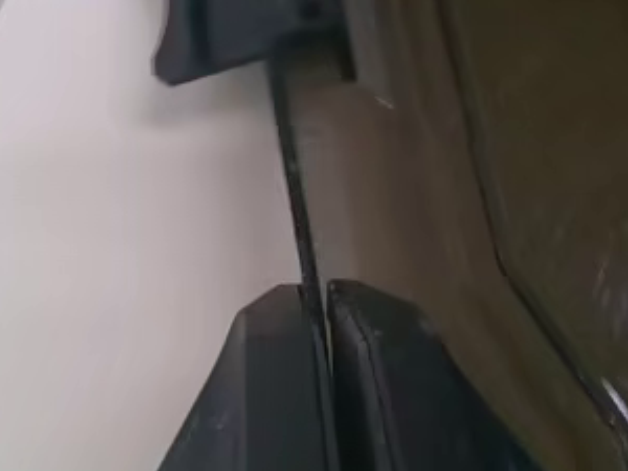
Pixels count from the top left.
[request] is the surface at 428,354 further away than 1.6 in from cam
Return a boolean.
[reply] true
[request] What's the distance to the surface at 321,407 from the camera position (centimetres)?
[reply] Maybe 7.0 cm.
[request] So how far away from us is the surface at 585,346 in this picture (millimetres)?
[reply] 108 mm, roughly.
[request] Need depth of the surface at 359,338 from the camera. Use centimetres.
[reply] That's 7.9 cm.
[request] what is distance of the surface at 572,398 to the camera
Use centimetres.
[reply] The depth is 10.5 cm.
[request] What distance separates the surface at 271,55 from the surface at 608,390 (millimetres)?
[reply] My estimate is 67 mm.
